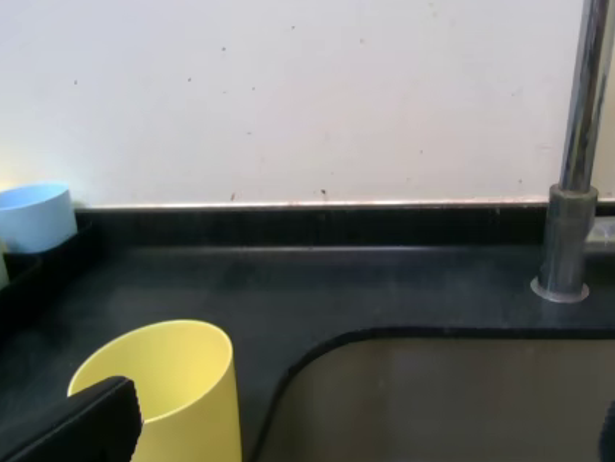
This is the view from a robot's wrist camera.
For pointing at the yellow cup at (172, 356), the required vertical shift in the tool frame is down.
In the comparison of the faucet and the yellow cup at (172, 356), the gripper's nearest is the yellow cup.
